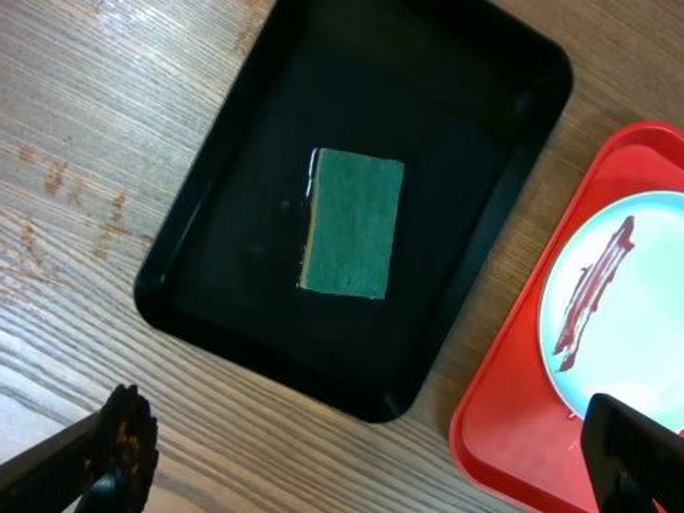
[request] Estimate the straight-line distance from the gripper tips to the sponge at (356,180). Report lengths in inches.
[reply] 8.2
[request] Point the gripper at the red tray at (515,428): going by the camera picture, up or down?
[reply] down
[request] how far is the red tray at (515,428) off the gripper centerline, left or right (inches)? Count left as positive.
[reply] -4.4
[request] Should the hand be moved left or right to match up with the pale mint plate at (650,308)?
[reply] right
[request] Approach-axis distance from fingertips to the pale mint plate at (650,308), please. Report lengths in inches.
[reply] 9.2
